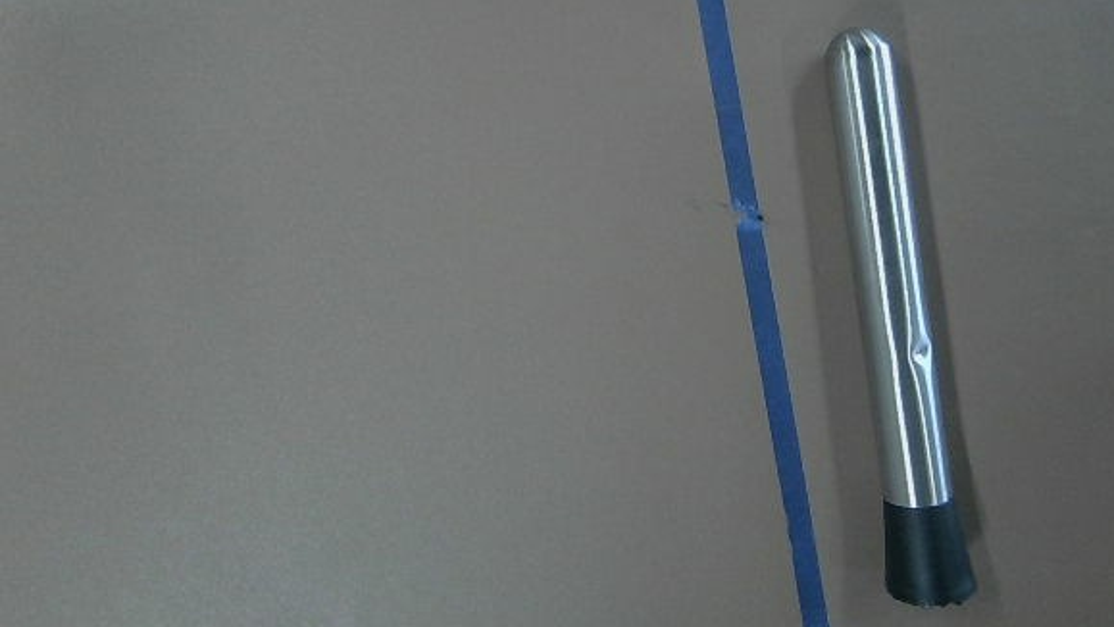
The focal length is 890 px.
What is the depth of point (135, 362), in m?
0.345
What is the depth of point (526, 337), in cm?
34.5
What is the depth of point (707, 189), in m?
0.343
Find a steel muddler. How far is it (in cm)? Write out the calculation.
Location: (893, 333)
Edges: (847, 32), (934, 605)
Apparent span = sqrt((934 - 847)**2 + (605 - 32)**2) = 580 px
Physical span ~ 21.2 cm
Depth = focal length * physical span / apparent span = 890 * 21.2 / 580 = 32.5 cm
